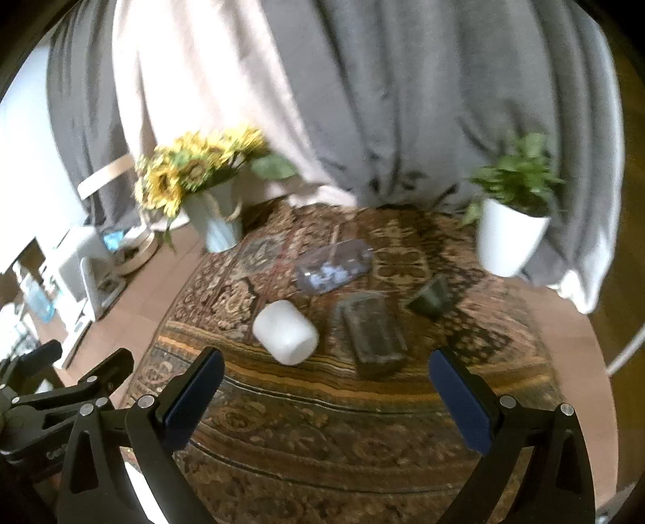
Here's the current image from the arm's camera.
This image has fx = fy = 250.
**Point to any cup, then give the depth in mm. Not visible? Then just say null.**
(430,299), 325 millimetres

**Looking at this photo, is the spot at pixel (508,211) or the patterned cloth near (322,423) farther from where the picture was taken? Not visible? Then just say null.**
spot at pixel (508,211)

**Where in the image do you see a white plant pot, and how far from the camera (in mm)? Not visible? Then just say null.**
(505,241), 346 millimetres

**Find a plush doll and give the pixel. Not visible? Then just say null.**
null

